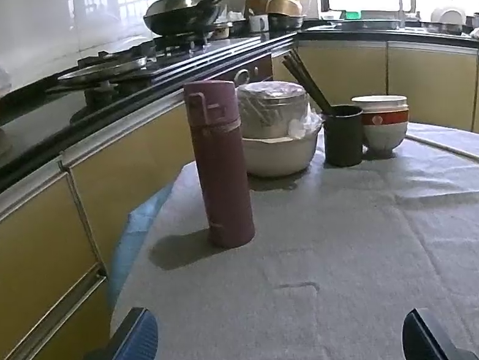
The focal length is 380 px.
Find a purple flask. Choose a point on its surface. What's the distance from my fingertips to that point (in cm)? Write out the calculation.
Where the fingertips would meet: pixel (276, 310), depth ≈ 13.1 cm
Purple flask: pixel (220, 166), depth ≈ 45.6 cm
Ahead = object depth - fingertip depth = 45.6 - 13.1 = 32.5 cm
Right of the fingertips ≈ -6.9 cm
Down from the fingertips ≈ -9.2 cm
Distance = √(ahead² + right² + down²) = √(32.5² + (-6.9)² + (-9.2)²) = 34.5 cm
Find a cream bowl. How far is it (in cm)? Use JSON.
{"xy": [278, 154], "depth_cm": 64.1}
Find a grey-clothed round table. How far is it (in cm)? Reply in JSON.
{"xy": [401, 283], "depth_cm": 42.5}
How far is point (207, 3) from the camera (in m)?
1.194
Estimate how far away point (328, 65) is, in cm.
166.6
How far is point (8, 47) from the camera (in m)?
0.836
